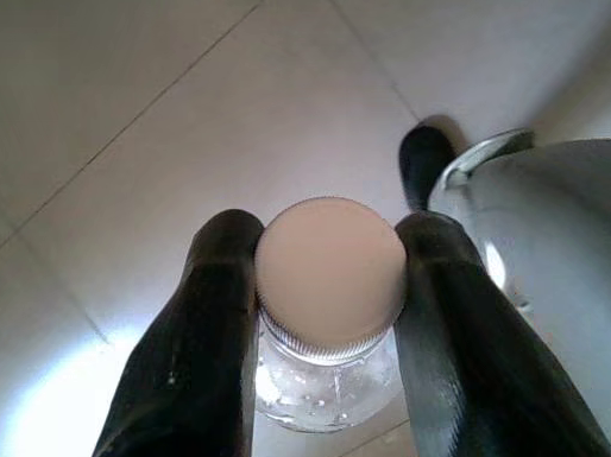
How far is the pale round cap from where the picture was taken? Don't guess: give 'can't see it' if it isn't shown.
~8.3 centimetres

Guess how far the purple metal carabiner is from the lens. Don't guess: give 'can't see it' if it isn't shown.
can't see it

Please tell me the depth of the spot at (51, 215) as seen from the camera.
~71.8 centimetres

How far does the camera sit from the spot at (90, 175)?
~68.7 centimetres

